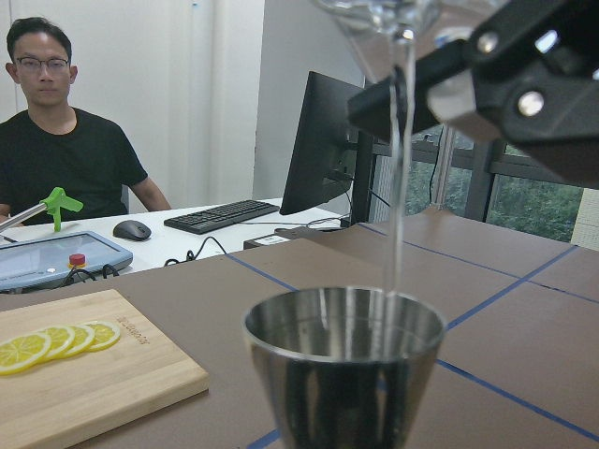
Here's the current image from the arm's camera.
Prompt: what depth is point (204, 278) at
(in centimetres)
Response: 69.0 cm

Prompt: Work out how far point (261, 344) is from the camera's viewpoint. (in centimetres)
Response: 18.3 cm

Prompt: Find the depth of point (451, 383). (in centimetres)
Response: 47.2 cm

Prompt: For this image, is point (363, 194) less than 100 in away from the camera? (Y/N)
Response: Y

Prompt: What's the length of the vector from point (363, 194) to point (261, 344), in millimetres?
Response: 1042 mm

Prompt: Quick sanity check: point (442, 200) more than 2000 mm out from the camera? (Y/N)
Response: N

